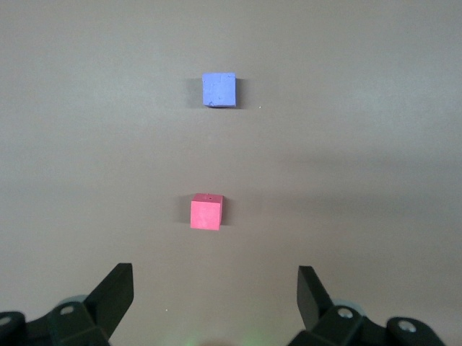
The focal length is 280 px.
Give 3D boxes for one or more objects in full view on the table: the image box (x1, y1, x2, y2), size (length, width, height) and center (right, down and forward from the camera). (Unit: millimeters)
1. pink cube: [191, 193, 223, 231]; [70, 61, 55]; [-49, 78, 598] mm

